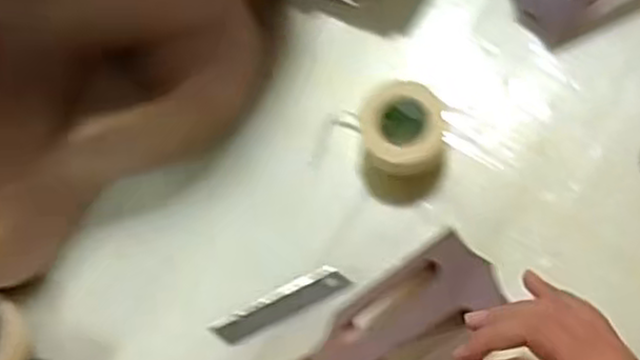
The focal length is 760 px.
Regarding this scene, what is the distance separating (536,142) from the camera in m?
0.50

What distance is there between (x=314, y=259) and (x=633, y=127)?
231mm

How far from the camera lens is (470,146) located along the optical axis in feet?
1.66

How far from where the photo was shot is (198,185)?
526 millimetres

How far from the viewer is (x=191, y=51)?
48.7 centimetres

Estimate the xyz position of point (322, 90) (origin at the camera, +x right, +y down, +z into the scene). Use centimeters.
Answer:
(0.3, -6.3, 53.2)

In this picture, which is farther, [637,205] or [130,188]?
[130,188]

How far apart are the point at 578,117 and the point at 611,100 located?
0.03 meters

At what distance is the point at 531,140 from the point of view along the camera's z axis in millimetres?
498

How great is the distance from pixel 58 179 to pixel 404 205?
212 millimetres

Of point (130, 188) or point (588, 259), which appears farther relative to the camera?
point (130, 188)

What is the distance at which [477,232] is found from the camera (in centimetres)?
48.9

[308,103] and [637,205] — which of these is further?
[308,103]

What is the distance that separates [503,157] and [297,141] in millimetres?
141

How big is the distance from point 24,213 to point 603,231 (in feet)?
1.17

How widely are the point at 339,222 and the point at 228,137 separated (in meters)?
0.09

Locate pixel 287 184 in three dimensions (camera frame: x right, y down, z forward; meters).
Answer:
(-0.020, 0.003, 0.523)

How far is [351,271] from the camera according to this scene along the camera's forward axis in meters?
0.50

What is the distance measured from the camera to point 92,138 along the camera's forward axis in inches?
18.97

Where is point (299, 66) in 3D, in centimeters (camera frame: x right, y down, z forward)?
(-1.3, -8.0, 54.0)

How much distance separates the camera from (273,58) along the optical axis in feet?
1.78
